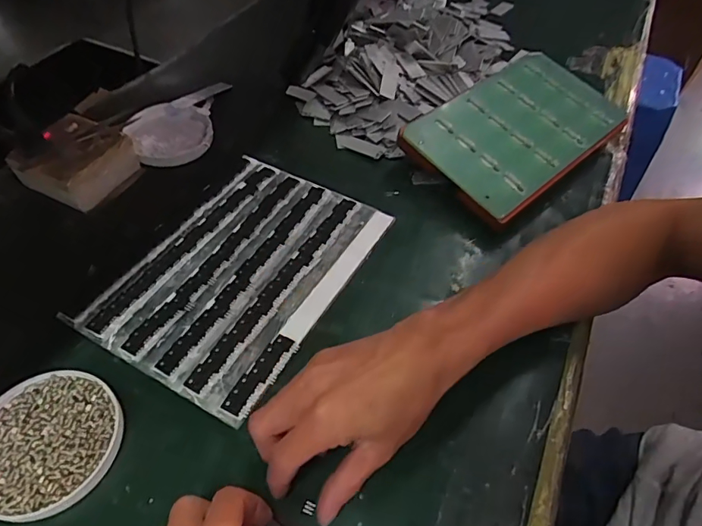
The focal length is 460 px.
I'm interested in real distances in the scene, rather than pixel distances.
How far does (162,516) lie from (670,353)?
132.0 cm

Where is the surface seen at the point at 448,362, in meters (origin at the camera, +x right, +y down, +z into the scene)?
(0.063, 0.064, 0.298)

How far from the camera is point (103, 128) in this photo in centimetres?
49.5

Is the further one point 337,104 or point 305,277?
point 337,104

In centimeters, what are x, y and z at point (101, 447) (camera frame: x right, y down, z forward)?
(-17.4, 12.9, 32.3)

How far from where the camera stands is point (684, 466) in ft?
1.443

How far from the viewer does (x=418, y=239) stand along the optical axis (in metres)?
0.458

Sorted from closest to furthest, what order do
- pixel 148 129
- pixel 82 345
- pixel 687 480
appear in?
pixel 82 345 → pixel 687 480 → pixel 148 129

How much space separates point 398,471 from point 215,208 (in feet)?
0.982

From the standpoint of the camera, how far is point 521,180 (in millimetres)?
461

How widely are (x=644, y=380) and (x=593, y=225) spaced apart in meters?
1.108

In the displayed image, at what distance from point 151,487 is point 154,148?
14.37 inches

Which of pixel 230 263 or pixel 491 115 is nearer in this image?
pixel 230 263

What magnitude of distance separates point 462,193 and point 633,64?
39.7cm

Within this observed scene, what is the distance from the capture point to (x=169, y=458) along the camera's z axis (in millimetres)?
326

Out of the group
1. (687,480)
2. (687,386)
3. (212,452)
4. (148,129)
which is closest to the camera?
(212,452)

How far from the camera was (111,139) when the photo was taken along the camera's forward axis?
19.05 inches

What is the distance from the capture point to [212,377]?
353 mm

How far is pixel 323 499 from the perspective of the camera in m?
0.288

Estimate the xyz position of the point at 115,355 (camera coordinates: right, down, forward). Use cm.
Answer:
(-18.9, 7.4, 37.1)

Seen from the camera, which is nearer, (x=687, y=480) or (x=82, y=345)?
(x=82, y=345)

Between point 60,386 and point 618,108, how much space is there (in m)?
0.639

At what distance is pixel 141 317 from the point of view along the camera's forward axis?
390 mm
